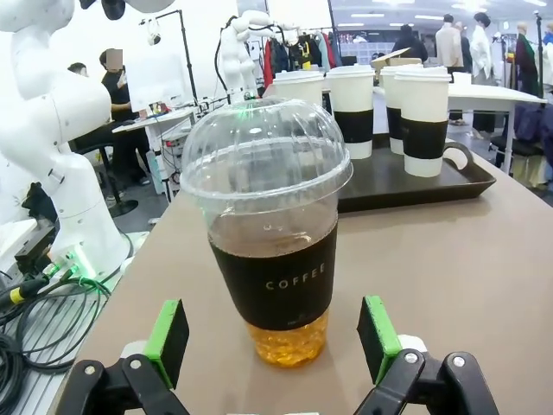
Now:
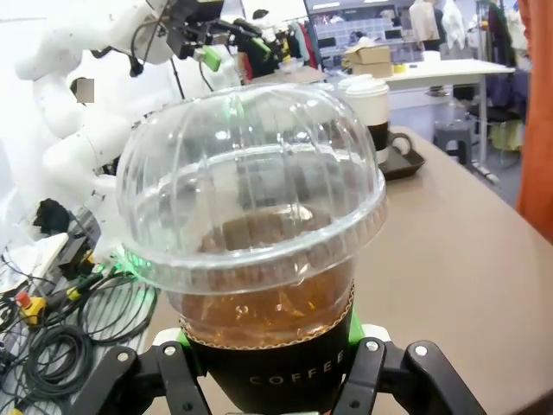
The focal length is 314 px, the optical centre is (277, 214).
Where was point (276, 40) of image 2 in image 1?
[298, 43]
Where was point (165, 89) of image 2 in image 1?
[176, 81]
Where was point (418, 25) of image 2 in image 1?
[444, 50]
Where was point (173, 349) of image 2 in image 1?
on the gripper
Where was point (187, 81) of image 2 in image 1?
[202, 79]
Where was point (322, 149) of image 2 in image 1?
moved
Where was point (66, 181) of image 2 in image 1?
[20, 154]
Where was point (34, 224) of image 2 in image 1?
[23, 205]
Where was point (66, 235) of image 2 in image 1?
[35, 222]
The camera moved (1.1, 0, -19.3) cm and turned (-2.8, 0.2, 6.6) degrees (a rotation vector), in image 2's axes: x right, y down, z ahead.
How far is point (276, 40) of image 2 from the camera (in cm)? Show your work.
In image 1: (298, 43)
Lens distortion: too large to triangulate
Depth by eye ≈ 227.7 cm
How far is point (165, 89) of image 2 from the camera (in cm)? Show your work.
In image 1: (176, 81)
Lens distortion: too large to triangulate
Depth by eye ≈ 229.6 cm
